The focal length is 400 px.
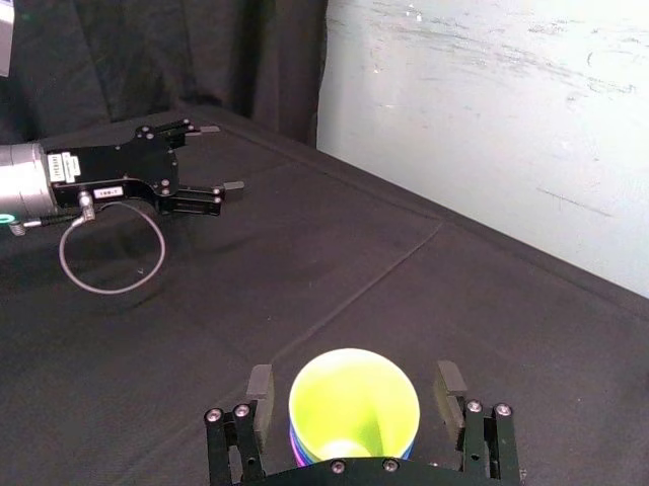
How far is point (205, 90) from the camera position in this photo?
31.83 inches

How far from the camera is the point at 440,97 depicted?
76.3cm

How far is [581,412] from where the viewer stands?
1.027ft

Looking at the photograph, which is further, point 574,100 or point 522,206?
point 522,206

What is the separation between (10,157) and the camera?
0.957 ft

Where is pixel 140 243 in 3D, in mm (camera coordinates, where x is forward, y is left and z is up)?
(451, 213, 7)

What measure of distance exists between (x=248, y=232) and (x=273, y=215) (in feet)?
0.156

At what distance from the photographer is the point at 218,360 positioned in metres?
0.334

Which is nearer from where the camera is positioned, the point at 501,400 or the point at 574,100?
the point at 501,400

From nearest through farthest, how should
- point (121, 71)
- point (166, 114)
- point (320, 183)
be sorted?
point (320, 183) → point (121, 71) → point (166, 114)

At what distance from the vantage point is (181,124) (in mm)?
385

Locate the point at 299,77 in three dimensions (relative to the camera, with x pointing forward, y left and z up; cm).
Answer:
(81.9, 6.0, 35.5)

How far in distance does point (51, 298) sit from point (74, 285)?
2.3 cm

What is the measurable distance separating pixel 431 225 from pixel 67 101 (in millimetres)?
628

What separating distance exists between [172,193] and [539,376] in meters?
0.346

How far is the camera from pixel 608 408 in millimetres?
317

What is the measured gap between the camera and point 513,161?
2.342 ft

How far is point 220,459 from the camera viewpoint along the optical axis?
13.9cm

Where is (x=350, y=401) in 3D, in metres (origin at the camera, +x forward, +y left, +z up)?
(0.221, -0.012, -0.085)

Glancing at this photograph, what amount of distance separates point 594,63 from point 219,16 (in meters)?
0.632

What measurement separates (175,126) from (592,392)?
0.440 meters

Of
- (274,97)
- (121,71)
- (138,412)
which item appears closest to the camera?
(138,412)
